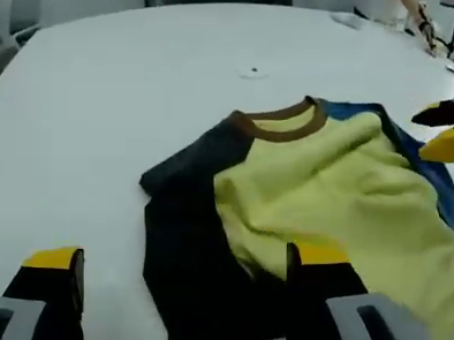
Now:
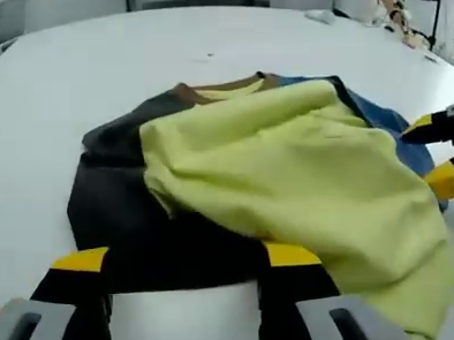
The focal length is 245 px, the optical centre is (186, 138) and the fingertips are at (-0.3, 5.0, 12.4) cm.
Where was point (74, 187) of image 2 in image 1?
[147, 243]
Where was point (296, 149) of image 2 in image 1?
[353, 195]
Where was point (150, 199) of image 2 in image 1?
[233, 265]
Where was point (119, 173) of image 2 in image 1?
[192, 229]
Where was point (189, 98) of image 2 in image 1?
[248, 131]
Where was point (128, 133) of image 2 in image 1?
[198, 181]
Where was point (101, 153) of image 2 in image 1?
[169, 203]
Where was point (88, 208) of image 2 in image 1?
[165, 270]
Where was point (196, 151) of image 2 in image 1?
[268, 203]
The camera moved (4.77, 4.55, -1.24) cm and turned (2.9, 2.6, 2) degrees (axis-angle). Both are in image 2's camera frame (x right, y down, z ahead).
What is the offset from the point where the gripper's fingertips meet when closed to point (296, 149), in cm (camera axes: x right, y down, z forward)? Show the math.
Match in image 1: (353, 195)
Lens distortion: too large to triangulate
Estimated depth ~ 15.1 cm
Right of the camera ~ 7.3 cm
Down from the camera ~ 0.7 cm
From the fingertips = (right, down, depth) - fingertips = (7.3, 0.7, 15.1) - (-0.3, 5.0, 12.4) = (7.6, -4.3, 2.7) cm
Would closing now pinch that exact spot? no
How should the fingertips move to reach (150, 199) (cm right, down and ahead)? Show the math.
Match in image 1: (233, 265)
Lens distortion: too large to triangulate
Estimated depth ~ 15.2 cm
Right of the camera = (x - centre x) * depth / focal length = (150 - 186) * 15.2 / 245 = -2.2 cm
Down from the camera = (y - centre y) * depth / focal length = (199 - 138) * 15.2 / 245 = 3.8 cm
From the fingertips = (right, down, depth) - fingertips = (-2.2, 3.8, 15.2) - (-0.3, 5.0, 12.4) = (-1.9, -1.2, 2.8) cm
Would closing now pinch that exact spot? no
